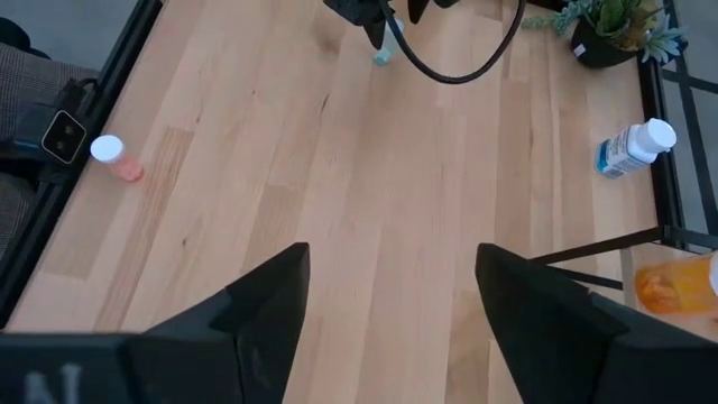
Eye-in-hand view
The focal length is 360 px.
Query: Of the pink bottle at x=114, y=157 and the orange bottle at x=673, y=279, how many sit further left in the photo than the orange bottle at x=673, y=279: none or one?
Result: one
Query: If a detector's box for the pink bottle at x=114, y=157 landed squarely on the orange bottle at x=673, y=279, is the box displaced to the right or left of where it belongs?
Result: right
